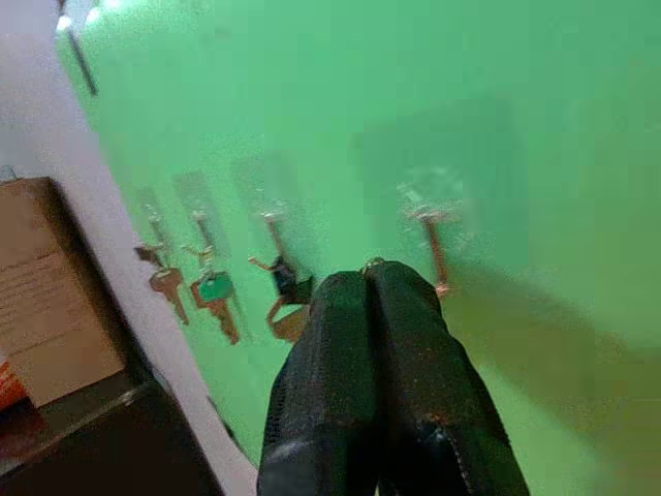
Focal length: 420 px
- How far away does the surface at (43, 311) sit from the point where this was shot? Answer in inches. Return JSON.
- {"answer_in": 28.2}
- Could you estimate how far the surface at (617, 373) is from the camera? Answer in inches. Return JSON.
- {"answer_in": 3.6}
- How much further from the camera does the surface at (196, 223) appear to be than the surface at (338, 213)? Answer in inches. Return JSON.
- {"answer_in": 4.6}
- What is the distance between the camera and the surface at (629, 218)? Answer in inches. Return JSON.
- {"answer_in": 3.0}
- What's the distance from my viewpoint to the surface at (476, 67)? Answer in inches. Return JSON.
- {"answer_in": 3.4}
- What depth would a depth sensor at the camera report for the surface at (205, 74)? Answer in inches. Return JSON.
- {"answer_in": 6.8}
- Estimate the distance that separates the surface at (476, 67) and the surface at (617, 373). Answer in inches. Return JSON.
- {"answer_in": 2.9}
